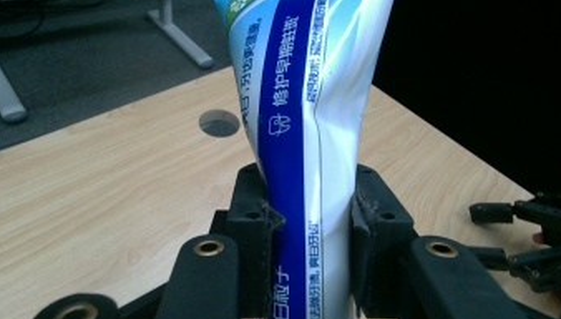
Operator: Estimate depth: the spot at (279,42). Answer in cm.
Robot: 8.4 centimeters.
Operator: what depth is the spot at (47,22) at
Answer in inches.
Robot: 60.0 inches.
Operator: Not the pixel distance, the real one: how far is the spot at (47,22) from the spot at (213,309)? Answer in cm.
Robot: 187.3 centimeters.
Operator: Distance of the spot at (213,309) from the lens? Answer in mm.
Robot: 55 millimeters.
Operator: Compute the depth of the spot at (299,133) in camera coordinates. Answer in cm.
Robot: 8.2 centimeters.
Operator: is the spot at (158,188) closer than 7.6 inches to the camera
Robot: Nope.
